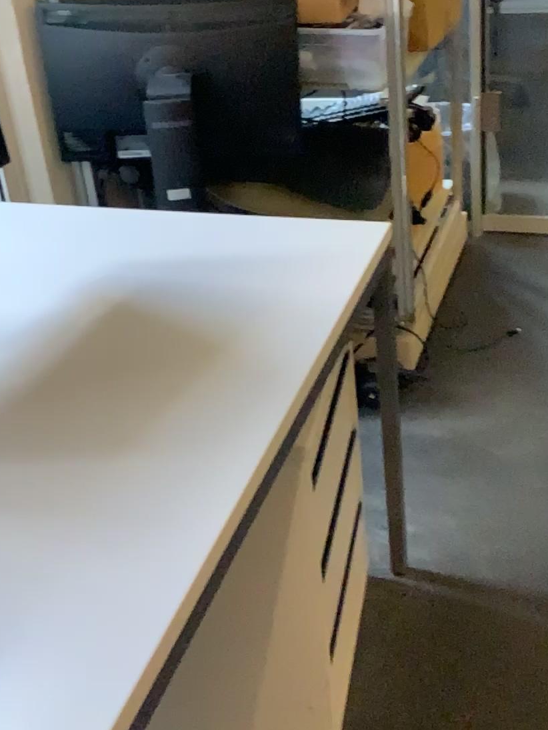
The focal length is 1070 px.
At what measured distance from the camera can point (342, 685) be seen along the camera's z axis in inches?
72.9

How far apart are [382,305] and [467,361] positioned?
0.26 meters

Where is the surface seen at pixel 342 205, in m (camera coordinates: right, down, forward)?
(0.16, -0.38, 2.54)

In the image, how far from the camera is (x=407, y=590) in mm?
2017

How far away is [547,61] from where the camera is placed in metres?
4.68

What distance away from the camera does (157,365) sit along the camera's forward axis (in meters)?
1.39

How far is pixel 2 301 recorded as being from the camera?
159cm

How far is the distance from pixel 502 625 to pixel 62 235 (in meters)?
1.02

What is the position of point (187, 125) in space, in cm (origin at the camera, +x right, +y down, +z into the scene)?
(-19, -53, 235)

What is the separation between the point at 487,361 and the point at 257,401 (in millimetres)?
1507

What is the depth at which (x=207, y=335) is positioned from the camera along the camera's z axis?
56.9 inches

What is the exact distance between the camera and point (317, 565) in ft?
5.89

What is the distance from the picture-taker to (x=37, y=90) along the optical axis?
2.35 m

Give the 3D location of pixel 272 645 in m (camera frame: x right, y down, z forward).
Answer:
(0.00, 0.42, 1.63)

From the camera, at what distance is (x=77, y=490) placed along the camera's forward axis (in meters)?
1.19
